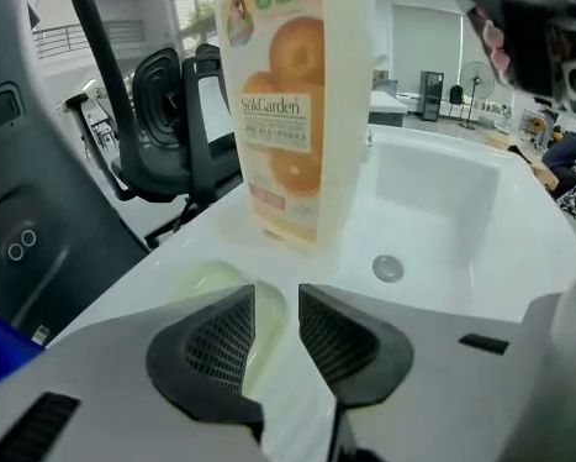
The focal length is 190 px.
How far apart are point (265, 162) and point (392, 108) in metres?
0.879

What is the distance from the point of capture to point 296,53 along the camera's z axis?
3.15 inches

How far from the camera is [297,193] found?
0.131 meters

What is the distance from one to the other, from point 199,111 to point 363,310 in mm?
494

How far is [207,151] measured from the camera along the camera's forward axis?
0.421m

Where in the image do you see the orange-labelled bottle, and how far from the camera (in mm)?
[297, 90], 82 mm

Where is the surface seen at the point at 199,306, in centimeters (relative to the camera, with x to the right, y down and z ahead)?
(-4.1, 3.7, 8.2)

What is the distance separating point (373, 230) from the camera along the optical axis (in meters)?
0.377

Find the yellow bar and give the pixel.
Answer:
(205, 284)

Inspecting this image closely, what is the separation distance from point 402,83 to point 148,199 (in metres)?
4.146

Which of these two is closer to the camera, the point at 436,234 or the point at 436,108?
the point at 436,234

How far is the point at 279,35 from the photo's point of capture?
0.068 m

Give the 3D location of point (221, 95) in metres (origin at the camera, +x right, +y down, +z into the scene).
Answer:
(-0.176, -0.351, 0.390)

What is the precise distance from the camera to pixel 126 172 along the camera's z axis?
1.190ft

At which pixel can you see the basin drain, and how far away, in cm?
[386, 267], 32.7 cm

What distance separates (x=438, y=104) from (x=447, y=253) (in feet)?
12.025

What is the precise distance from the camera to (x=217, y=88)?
1.218ft

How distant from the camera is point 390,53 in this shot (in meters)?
2.242

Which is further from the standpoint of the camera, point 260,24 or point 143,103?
point 143,103

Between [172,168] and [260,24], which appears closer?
[260,24]
